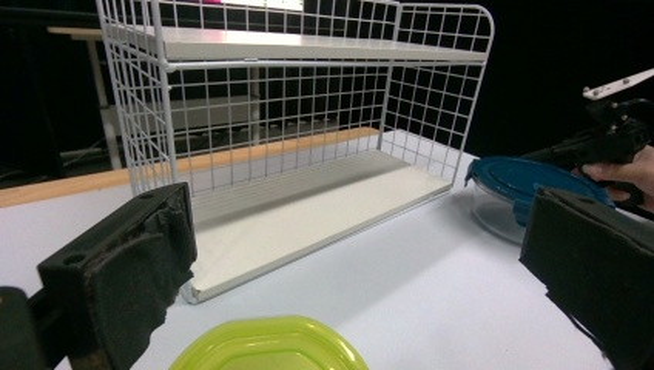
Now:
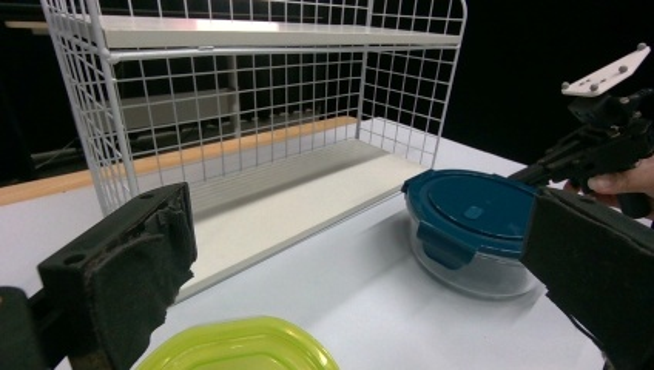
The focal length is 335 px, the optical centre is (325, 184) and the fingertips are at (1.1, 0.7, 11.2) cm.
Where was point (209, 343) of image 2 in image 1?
[243, 337]
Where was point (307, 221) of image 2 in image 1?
[331, 227]
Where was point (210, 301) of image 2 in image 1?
[237, 300]
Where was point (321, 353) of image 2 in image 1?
[350, 351]
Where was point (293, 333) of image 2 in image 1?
[322, 332]
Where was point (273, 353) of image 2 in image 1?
[303, 350]
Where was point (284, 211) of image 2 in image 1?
[308, 217]
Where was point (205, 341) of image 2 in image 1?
[240, 336]
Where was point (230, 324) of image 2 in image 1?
[263, 321]
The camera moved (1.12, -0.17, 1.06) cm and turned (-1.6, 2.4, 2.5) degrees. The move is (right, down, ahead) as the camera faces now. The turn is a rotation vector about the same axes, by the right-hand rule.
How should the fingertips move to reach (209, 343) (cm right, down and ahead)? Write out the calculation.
Same point in image 1: (243, 337)
Lens distortion: small
Without the rotation = (243, 337) rotated by (1.6, -2.4, -2.5) degrees = (236, 331)
Disparity in x = 236 - 209 = 27 px
Pixels from centre = 236 - 325 = -89 px
Depth = (focal length * move right - pixels from centre * move ahead) / disparity = (335 * 1.12 - (-89) * 1.06) / 27 = (375.2 - (-94.34)) / 27 = 469.54 / 27 = 17.4 cm
Right of the camera = (x - centre x) * depth / focal length = (209 - 325) * 17.4 / 335 = -6.0 cm
Down from the camera = (y - centre y) * depth / focal length = (343 - 184) * 17.4 / 335 = 8.3 cm
Offset = (right, down, depth) - fingertips = (-6.0, 8.3, 17.4) - (1.1, 0.7, 11.2) = (-7.1, 7.6, 6.2) cm
If I closed now, would that point be between the fingertips? no
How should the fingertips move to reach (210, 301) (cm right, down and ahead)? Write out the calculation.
Same point in image 1: (237, 300)
Lens distortion: small
Without the rotation = (237, 300) rotated by (1.6, -2.4, -2.5) degrees = (228, 295)
Disparity in x = 228 - 210 = 18 px
Pixels from centre = 228 - 325 = -97 px
Depth = (focal length * move right - pixels from centre * move ahead) / disparity = (335 * 1.12 - (-97) * 1.06) / 18 = (375.2 - (-102.82)) / 18 = 478.02 / 18 = 26.6 cm
Right of the camera = (x - centre x) * depth / focal length = (210 - 325) * 26.6 / 335 = -9.1 cm
Down from the camera = (y - centre y) * depth / focal length = (301 - 184) * 26.6 / 335 = 9.3 cm
Offset = (right, down, depth) - fingertips = (-9.1, 9.3, 26.6) - (1.1, 0.7, 11.2) = (-10.2, 8.6, 15.4) cm
If I closed now, would that point be between the fingertips? no
